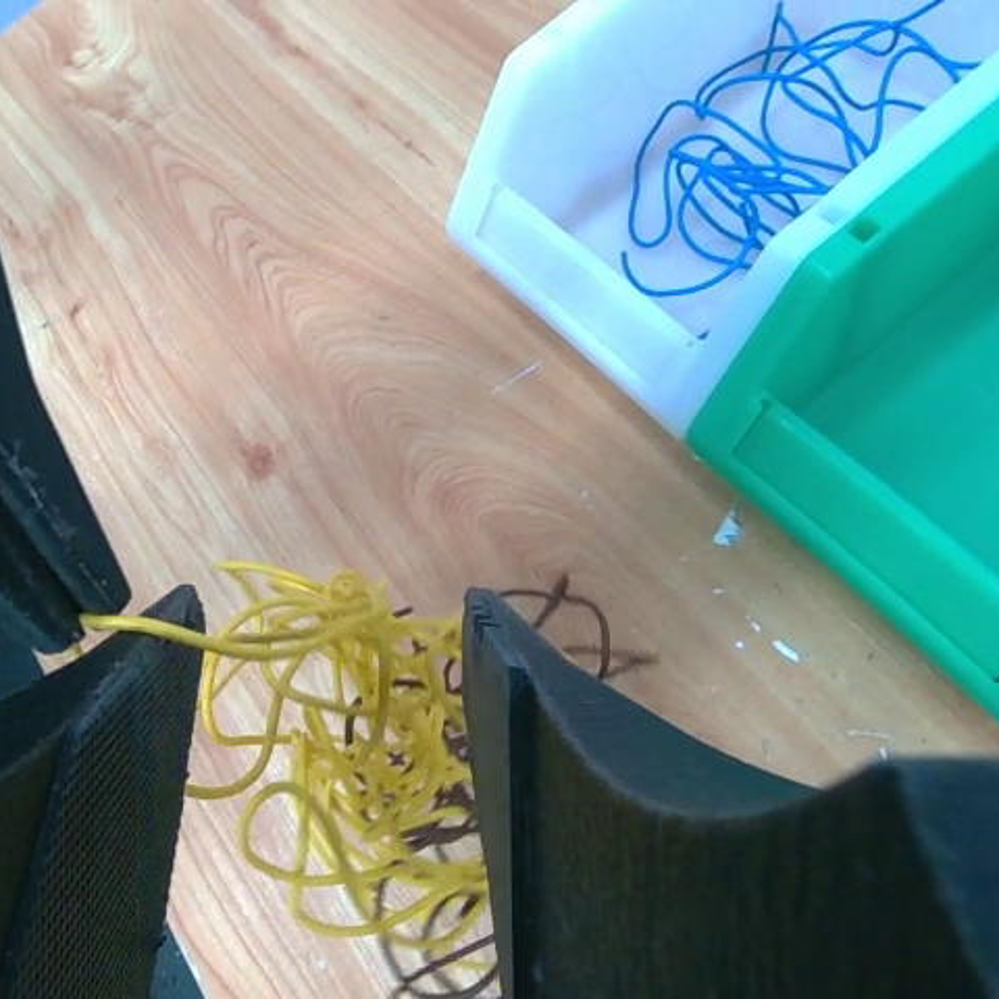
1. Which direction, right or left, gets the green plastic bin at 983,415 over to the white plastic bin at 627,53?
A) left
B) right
A)
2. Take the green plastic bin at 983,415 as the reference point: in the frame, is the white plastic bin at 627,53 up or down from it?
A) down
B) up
B)
